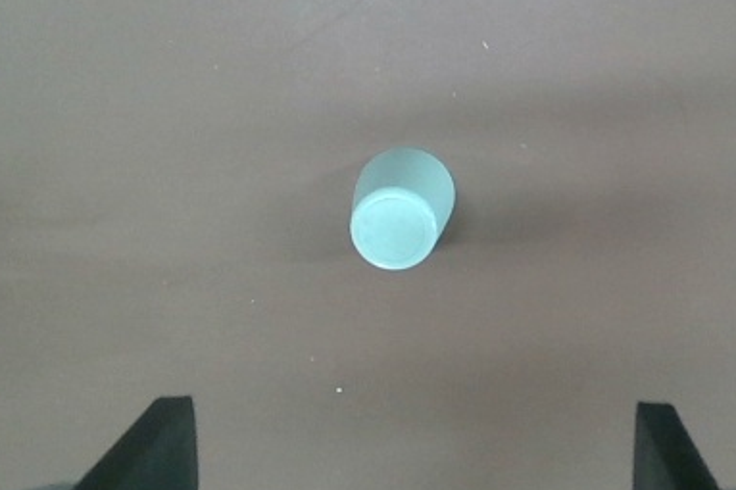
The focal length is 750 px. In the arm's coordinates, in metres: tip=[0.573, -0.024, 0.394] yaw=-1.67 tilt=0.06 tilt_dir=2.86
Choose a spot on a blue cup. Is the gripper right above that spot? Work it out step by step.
Blue cup: pixel (404, 185)
Spot straight below the gripper: (457, 135)
Error right in the image ≈ -0.034 m
Error up in the image ≈ -0.020 m
Image right, in the arm's axes = (cos(yaw), sin(yaw)) = (cos(-1.67), sin(-1.67)) = (-0.099, -0.995)
Image up, in the arm's axes = (-sin(yaw), cos(yaw)) = (0.995, -0.099)
Move = error right × image right + error up × image up = -0.034 × (-0.099, -0.995) + (-0.020) × (0.995, -0.099) = (-0.017, 0.036) m
Target = tip + move = (0.573, -0.024) + (-0.017, 0.036) = (0.556, 0.012) m
Distance to move = √((-0.017)² + 0.036²) = 0.040 m
Lined up (within 0.02 m)? 0.040 ≥ 0.02, so no
